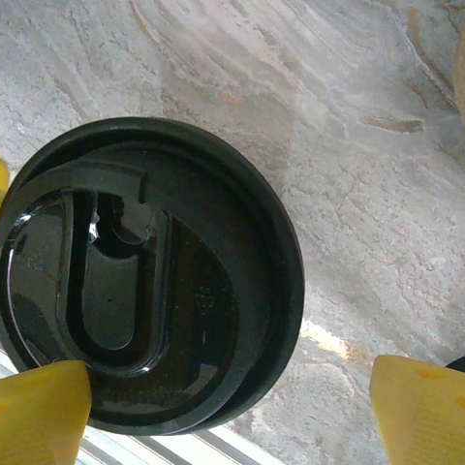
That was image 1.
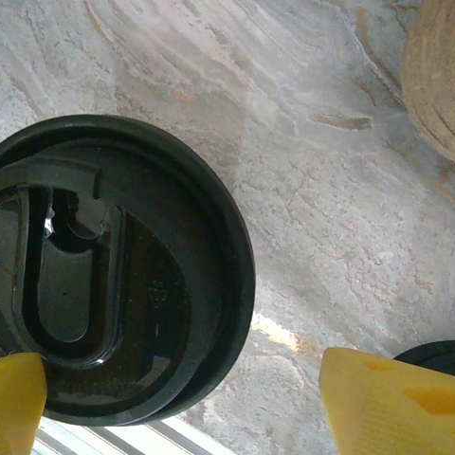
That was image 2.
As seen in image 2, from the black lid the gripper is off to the right.
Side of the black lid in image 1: left.
